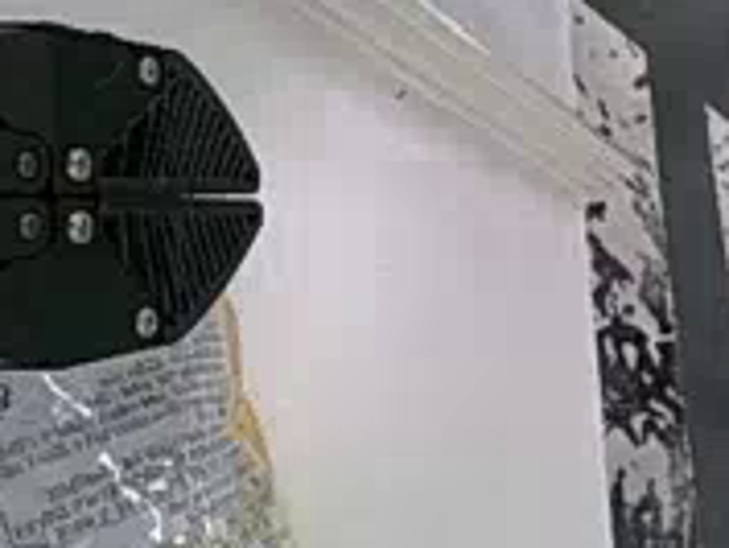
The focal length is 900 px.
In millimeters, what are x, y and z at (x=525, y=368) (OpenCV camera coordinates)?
(75, 44, 415)

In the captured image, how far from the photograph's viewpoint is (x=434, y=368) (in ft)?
1.236

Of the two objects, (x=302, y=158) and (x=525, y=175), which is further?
(x=525, y=175)

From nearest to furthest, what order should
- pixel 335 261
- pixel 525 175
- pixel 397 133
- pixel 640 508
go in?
pixel 335 261
pixel 397 133
pixel 525 175
pixel 640 508

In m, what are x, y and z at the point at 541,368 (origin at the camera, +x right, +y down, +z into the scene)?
(0.084, 0.045, 0.423)

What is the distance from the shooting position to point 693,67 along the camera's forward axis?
261.0 cm

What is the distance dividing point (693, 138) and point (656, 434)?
1.002 metres

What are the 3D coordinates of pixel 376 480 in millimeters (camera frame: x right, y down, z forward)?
(6, 75, 342)

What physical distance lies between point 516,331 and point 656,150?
1997mm

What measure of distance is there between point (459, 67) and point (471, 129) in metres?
0.040

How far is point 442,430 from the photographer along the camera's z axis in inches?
14.61

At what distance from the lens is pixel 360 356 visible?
0.354 m

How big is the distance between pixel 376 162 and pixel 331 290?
0.067 m

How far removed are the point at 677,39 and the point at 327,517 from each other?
2.595 metres

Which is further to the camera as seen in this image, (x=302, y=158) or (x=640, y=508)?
(x=640, y=508)

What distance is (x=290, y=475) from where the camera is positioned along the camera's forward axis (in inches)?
12.57

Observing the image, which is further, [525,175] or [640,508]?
[640,508]

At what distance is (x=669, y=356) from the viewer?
1984 mm

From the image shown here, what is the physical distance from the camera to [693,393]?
2.010m

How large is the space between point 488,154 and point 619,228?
5.389ft

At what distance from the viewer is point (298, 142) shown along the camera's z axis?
36.4 cm

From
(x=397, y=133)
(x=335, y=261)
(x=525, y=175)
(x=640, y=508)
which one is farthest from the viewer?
(x=640, y=508)

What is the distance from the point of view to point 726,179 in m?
2.517
